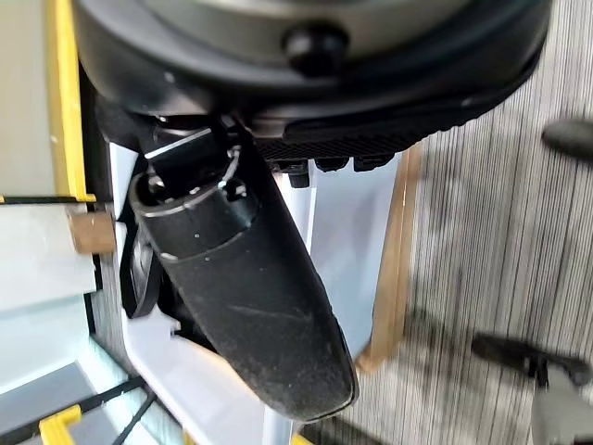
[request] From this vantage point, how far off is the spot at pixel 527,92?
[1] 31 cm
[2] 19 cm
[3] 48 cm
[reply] [3]
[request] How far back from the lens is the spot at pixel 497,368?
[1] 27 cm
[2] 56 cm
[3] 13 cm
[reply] [2]
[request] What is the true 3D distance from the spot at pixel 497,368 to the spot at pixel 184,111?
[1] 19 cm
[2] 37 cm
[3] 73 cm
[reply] [3]
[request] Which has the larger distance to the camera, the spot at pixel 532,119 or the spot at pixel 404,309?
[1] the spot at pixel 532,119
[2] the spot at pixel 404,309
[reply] [2]
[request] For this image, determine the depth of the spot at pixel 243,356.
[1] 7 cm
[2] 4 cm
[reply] [1]
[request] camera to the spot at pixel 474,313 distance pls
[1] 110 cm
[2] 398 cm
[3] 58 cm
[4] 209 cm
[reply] [3]
